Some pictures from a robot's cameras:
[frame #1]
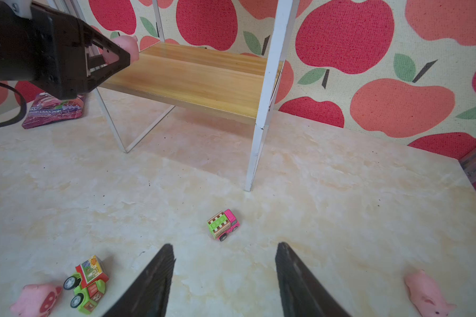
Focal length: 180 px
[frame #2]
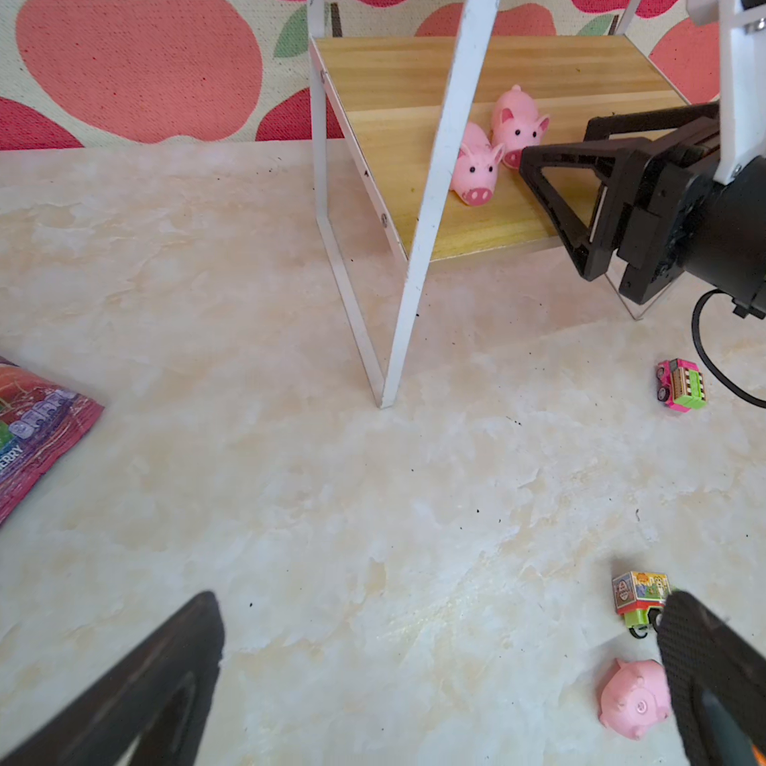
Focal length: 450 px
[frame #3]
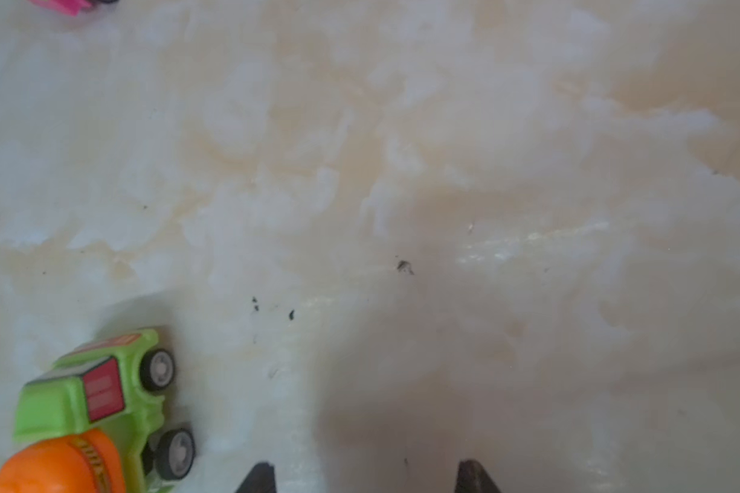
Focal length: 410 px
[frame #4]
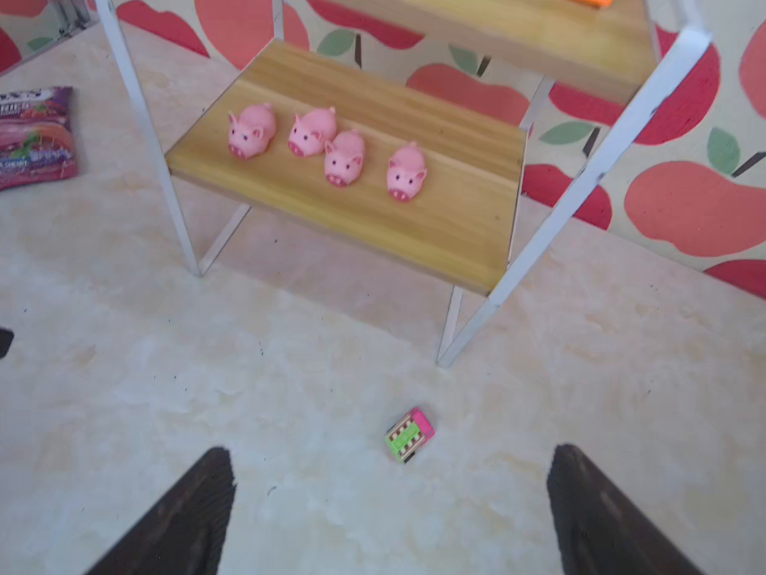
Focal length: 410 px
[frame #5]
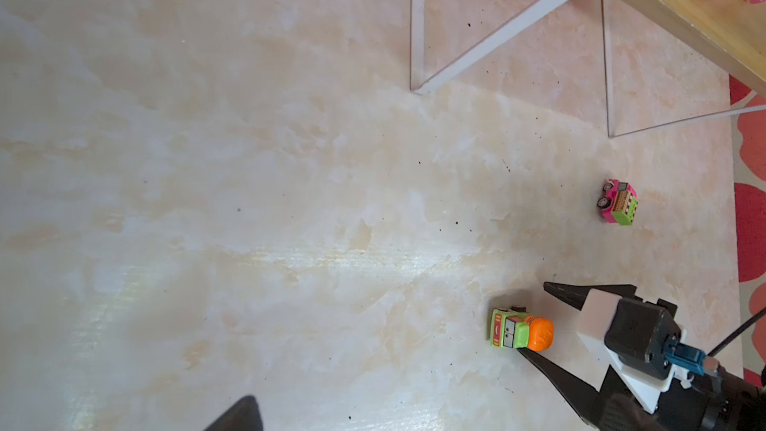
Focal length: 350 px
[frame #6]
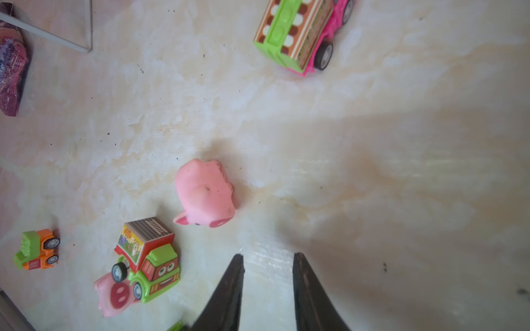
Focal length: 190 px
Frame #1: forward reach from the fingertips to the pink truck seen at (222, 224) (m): 0.13
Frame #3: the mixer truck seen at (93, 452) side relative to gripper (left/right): left
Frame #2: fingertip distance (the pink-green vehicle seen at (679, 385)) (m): 0.38
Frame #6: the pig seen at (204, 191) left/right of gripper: left
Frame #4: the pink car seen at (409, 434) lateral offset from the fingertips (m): right: 0.02
